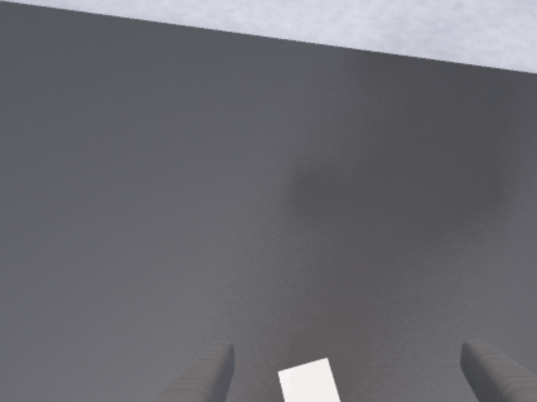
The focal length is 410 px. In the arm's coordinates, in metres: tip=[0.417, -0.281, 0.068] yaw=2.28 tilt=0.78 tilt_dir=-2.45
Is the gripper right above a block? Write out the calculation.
Block: pixel (310, 393)
Spot straight below the gripper: (332, 400)
Error right in the picture: about -0.012 m
Error up in the picture: about 0.003 m
Picture right, in the arm's axes = (cos(yaw), sin(yaw)) = (cos(2.28), sin(2.28)) = (-0.651, 0.759)
Picture up, in the arm's axes = (-sin(yaw), cos(yaw)) = (-0.759, -0.651)
Move = error right * picture right + error up * picture up = -0.012 * (-0.651, 0.759) + 0.003 * (-0.759, -0.651) = (0.006, -0.011) m
Goal = tip + move = (0.417, -0.281) + (0.006, -0.011) = (0.423, -0.292) m
Length of the move = sqrt(0.006^2 + (-0.011)^2) = 0.013 m
Lined up (within 0.02 m)? 0.013 < 0.02, so yes
